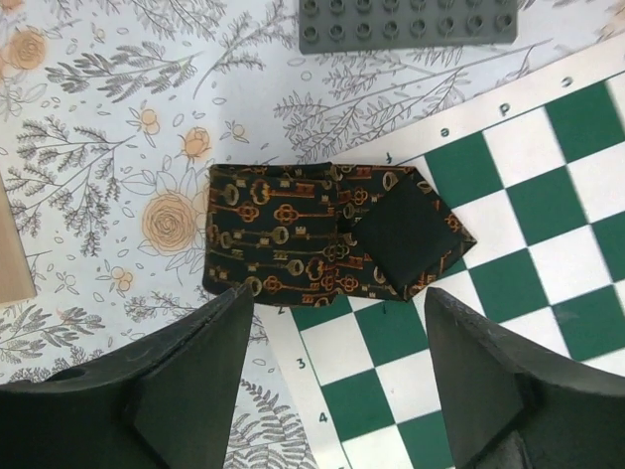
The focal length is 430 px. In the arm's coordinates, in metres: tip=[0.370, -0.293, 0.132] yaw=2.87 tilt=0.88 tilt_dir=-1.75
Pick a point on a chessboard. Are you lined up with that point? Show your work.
Chessboard: pixel (590, 166)
Going straight down, the gripper lands at: (355, 274)
Offset right in the picture ≈ 0.137 m
Offset up in the picture ≈ 0.063 m
Picture right, in the arm's axes = (cos(yaw), sin(yaw)) = (cos(2.87), sin(2.87)) = (-0.963, 0.268)
Picture up, in the arm's axes = (-sin(yaw), cos(yaw)) = (-0.268, -0.963)
Move = offset right · picture right + offset up · picture up = 0.137 · (-0.963, 0.268) + 0.063 · (-0.268, -0.963) = (-0.149, -0.024) m
Goal = tip + move = (0.370, -0.293) + (-0.149, -0.024) = (0.221, -0.317) m
Distance to move = √((-0.149)² + (-0.024)²) = 0.151 m
Lined up (within 0.02 m)? 0.151 ≥ 0.02, so no
